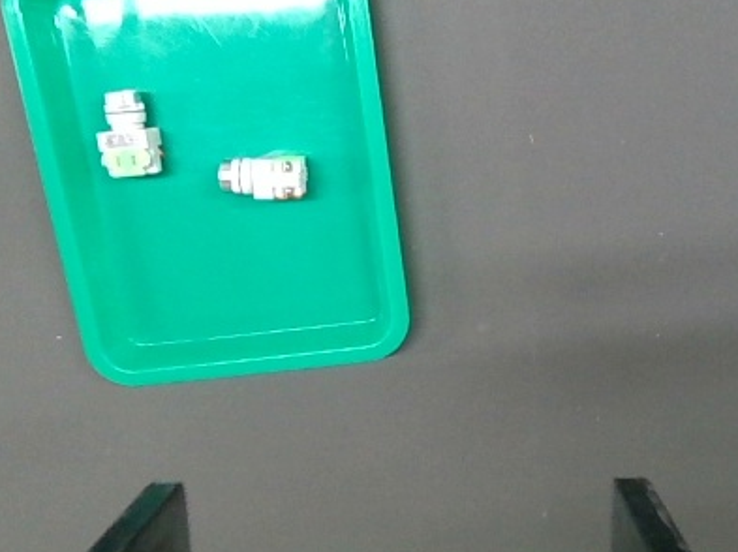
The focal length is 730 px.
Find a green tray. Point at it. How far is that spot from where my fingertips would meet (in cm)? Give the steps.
Where the fingertips would meet: pixel (403, 529), depth ~ 16.4 cm
Green tray: pixel (241, 30), depth ~ 55.4 cm
Forward = object depth - fingertip depth = 55.4 - 16.4 = 39.0 cm
Right of the fingertips ~ -14.8 cm
Down from the fingertips ~ -23.3 cm
Total distance = sqrt(forward**2 + right**2 + down**2) = sqrt(39.0**2 + (-14.8)**2 + (-23.3)**2) = 47.8 cm
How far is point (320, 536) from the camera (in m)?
0.658
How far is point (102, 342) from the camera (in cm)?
58.9
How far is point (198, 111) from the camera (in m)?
0.569
